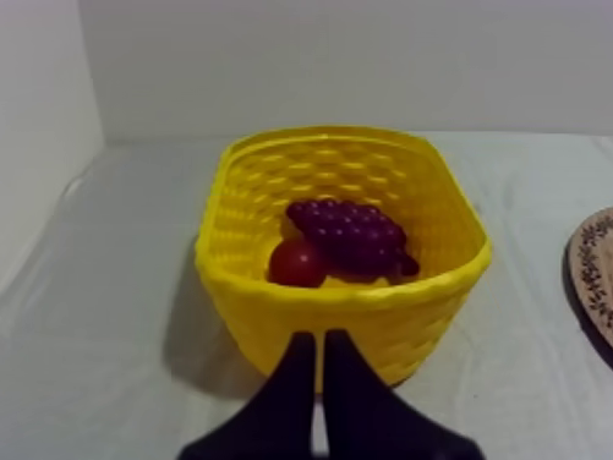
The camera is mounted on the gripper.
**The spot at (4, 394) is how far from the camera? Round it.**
Approx. 13in

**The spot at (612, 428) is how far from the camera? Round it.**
Approx. 10in

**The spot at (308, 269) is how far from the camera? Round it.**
Approx. 15in

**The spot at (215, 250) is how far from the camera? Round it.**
Approx. 13in

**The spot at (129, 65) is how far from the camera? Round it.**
Approx. 26in

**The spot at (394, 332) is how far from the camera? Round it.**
Approx. 11in

